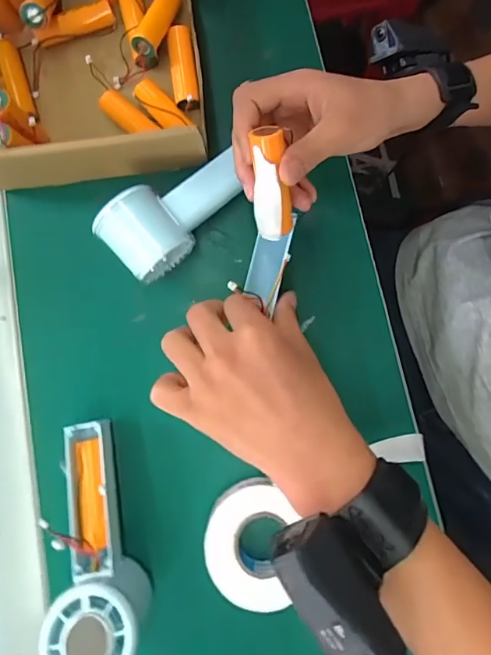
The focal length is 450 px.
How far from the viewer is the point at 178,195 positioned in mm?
334

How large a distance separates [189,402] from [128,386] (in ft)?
0.36

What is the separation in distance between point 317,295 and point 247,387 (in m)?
0.14

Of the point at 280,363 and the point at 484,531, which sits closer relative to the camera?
the point at 280,363

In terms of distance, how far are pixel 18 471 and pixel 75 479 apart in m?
0.08

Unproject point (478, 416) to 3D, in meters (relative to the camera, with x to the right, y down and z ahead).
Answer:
(0.200, 0.072, 0.404)

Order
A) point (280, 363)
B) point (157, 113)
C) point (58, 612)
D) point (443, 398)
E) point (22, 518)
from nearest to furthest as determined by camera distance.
point (280, 363)
point (58, 612)
point (157, 113)
point (22, 518)
point (443, 398)

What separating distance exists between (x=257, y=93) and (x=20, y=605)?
0.41m

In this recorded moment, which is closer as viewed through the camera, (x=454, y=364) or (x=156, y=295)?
(x=156, y=295)

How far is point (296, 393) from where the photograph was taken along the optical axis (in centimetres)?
26.2

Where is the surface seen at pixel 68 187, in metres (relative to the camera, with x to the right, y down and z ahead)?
(-0.153, -0.122, 0.371)

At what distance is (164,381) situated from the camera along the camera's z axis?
294 mm

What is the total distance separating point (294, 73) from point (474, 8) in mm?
645

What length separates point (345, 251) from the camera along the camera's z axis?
37.3cm

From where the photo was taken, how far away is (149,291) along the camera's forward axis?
368 mm

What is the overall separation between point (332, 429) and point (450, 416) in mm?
233

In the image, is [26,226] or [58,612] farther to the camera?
[26,226]

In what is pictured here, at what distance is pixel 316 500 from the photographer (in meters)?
0.26

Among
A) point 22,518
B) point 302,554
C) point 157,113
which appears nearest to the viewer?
point 302,554

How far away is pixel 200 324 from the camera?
29.1cm

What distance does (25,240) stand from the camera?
1.192 feet

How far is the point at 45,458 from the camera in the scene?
36.4 cm

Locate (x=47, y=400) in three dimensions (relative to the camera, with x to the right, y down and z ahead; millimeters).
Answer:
(-152, 51, 363)
